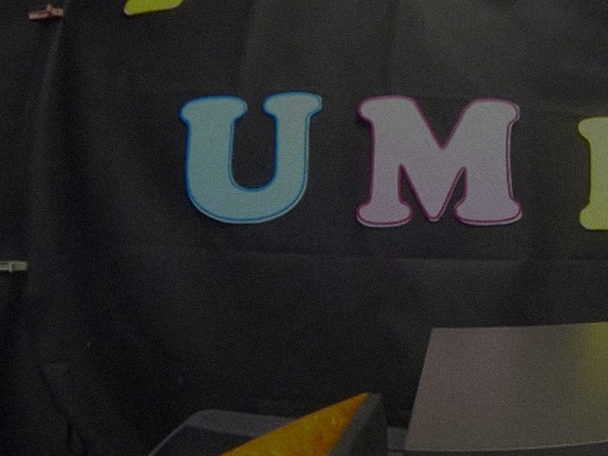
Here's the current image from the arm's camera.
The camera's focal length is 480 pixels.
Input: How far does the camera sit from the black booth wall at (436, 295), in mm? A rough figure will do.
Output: 955 mm
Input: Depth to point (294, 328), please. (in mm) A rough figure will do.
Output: 1003 mm
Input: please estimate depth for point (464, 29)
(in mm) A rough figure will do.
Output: 962 mm
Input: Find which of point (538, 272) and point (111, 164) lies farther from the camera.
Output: point (111, 164)
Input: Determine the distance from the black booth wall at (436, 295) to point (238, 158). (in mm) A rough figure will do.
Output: 539 mm
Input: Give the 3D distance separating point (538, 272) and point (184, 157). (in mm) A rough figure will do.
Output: 835 mm
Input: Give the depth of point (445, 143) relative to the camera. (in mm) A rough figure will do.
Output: 960 mm
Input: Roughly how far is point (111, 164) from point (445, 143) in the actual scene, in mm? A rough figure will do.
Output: 793 mm
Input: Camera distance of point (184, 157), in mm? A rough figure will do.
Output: 1067 mm
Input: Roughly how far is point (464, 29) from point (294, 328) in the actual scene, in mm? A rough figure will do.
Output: 841 mm
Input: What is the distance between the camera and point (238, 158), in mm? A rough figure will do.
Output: 1041 mm
